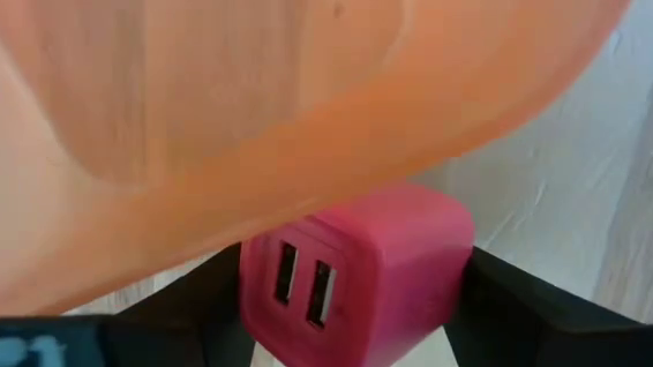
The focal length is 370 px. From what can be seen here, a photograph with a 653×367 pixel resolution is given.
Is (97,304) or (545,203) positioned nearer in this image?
(545,203)

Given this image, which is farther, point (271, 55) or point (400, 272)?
point (271, 55)

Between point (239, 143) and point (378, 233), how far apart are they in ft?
0.182

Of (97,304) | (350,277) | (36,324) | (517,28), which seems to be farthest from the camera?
(97,304)

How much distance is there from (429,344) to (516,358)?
0.059m

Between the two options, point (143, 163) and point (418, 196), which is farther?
point (143, 163)

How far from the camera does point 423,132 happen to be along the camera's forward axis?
10.3 centimetres

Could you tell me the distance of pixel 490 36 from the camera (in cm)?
9.4

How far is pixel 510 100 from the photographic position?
98 mm

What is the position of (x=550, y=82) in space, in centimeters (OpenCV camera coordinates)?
(5.7, -2.6, 9.6)

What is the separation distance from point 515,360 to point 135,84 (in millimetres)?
113

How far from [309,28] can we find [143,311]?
0.075 m

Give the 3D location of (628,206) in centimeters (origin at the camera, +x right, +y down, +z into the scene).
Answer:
(8.2, 0.6, 10.3)

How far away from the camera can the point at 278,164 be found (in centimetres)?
10.9

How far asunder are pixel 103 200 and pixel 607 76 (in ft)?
0.483

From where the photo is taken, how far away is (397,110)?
101 millimetres

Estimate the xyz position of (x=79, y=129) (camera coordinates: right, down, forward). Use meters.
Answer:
(-0.075, -0.016, 0.110)

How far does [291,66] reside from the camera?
0.326ft

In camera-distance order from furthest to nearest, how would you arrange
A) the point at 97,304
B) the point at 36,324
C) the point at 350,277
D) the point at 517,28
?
the point at 97,304 → the point at 517,28 → the point at 350,277 → the point at 36,324

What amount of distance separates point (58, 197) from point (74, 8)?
0.058 metres

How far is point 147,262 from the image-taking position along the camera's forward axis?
0.411ft

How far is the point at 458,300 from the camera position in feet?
0.285

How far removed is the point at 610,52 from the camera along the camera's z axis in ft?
0.303
